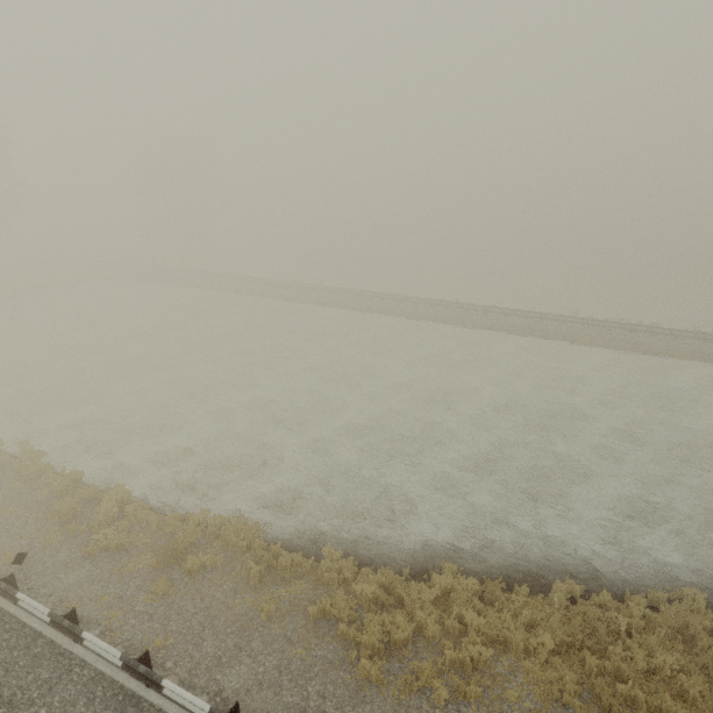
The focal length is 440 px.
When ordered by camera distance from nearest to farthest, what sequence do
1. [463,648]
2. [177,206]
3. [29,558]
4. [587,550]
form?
[463,648] → [29,558] → [587,550] → [177,206]

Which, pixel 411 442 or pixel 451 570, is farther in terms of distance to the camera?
pixel 411 442

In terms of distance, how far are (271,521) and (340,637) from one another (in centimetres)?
441

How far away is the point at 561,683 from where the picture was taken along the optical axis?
27.3 feet

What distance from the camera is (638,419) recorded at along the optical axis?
801 inches

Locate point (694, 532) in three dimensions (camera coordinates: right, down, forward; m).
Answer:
(10.19, 5.29, 13.42)

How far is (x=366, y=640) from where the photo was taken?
357 inches

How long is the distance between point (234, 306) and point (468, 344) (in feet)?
69.4

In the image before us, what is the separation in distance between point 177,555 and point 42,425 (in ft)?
37.0

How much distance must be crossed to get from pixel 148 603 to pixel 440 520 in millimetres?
8096

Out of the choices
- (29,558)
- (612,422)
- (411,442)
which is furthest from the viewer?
(612,422)

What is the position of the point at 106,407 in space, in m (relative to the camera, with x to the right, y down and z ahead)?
(-11.53, 2.33, 20.03)

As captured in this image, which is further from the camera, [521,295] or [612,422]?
[521,295]

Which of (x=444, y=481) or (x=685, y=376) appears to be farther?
(x=685, y=376)

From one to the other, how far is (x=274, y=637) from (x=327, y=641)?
1.13 metres

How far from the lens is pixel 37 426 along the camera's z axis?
715 inches

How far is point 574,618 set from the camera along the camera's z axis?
9.74 metres

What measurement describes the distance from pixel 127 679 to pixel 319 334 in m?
25.3

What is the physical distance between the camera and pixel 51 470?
48.0ft

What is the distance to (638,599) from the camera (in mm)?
10492
